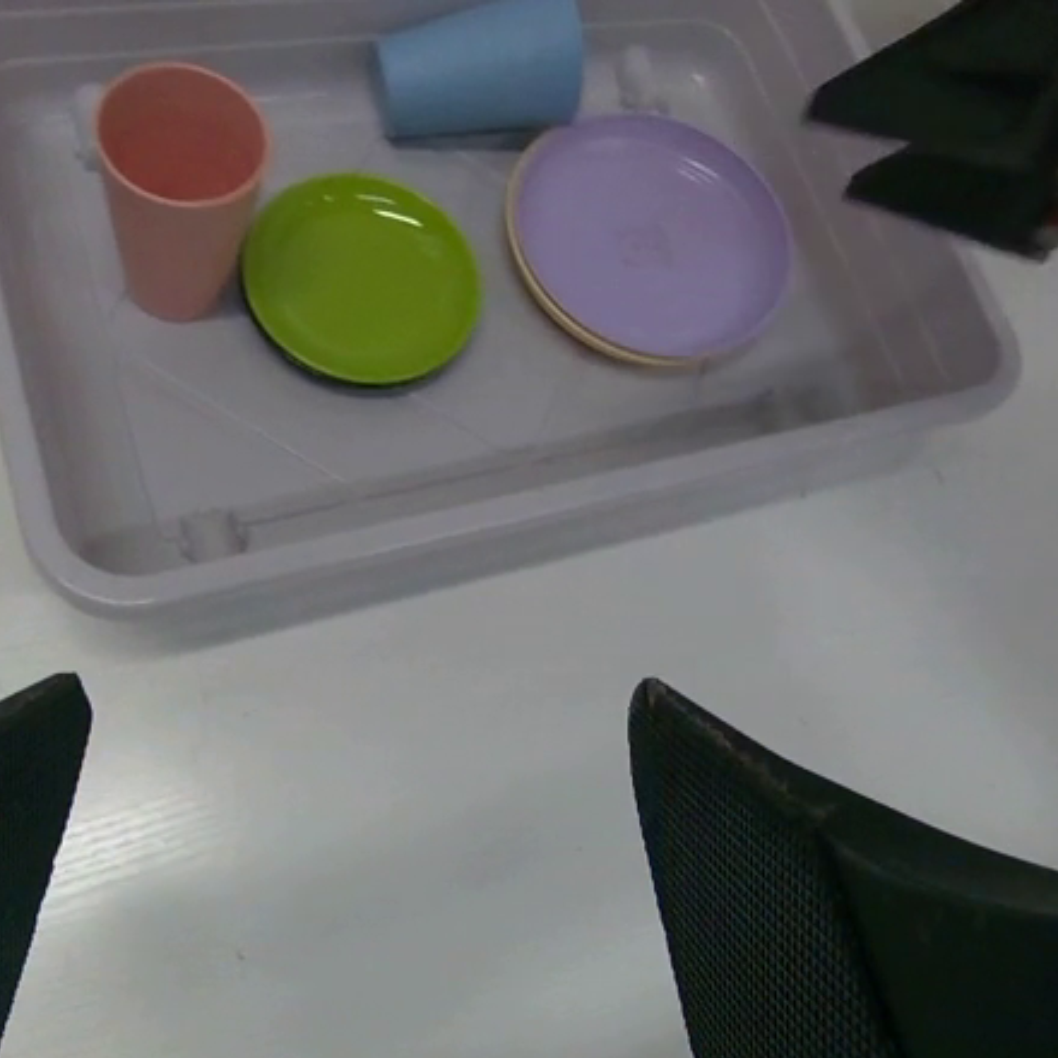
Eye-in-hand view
Compared with the blue cup at pixel (494, 66), is the salmon-pink cup at pixel (183, 138) further right or left in the photo? Left
In the picture, would the salmon-pink cup at pixel (183, 138) be moved right or left to get to the lavender plate at pixel (648, 229)? Right
Is the lavender plate at pixel (648, 229) more than 9 cm wide? Yes
If the robot picked up the blue cup at pixel (494, 66) and carried it over to the lavender plate at pixel (648, 229), would it move up or down in the image? Down
